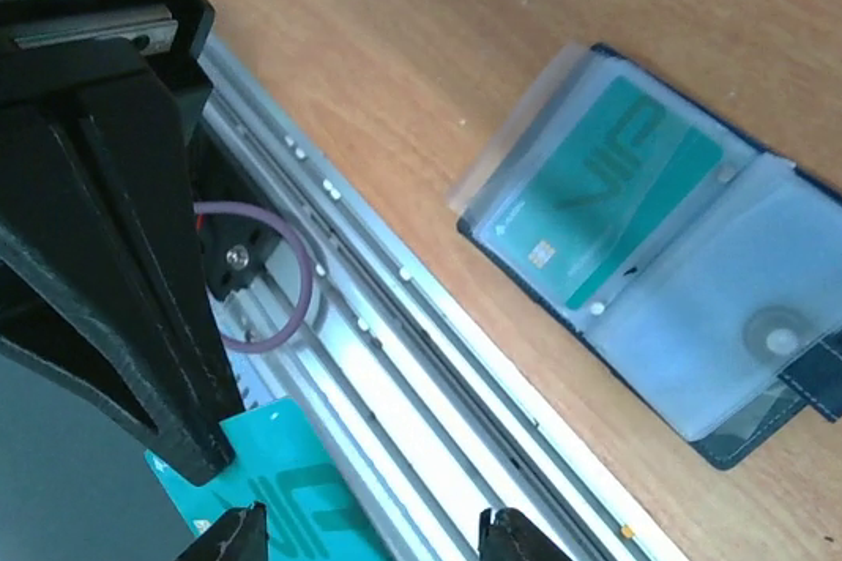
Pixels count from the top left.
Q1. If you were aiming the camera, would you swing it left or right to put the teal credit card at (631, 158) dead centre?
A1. right

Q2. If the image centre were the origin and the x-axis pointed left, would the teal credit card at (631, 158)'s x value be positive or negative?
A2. negative

